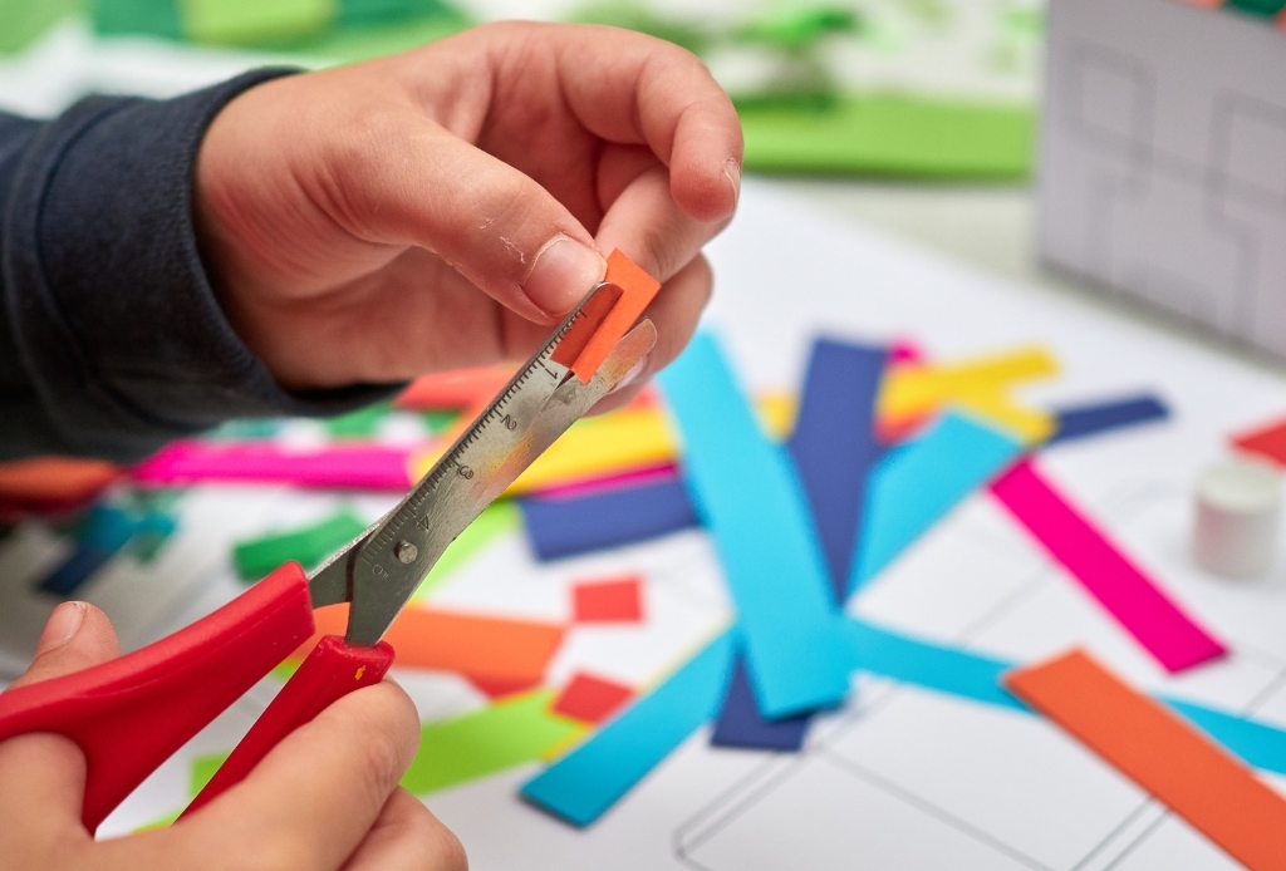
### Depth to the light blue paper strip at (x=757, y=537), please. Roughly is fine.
approx. 42 centimeters

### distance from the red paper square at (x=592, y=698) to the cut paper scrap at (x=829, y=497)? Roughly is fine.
approx. 8 centimeters

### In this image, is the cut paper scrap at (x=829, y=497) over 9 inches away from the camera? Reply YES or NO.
YES

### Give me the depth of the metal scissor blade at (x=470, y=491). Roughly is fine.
approx. 33 centimeters

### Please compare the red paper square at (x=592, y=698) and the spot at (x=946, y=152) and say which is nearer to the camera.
the red paper square at (x=592, y=698)

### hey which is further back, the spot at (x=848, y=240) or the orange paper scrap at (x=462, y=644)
the spot at (x=848, y=240)

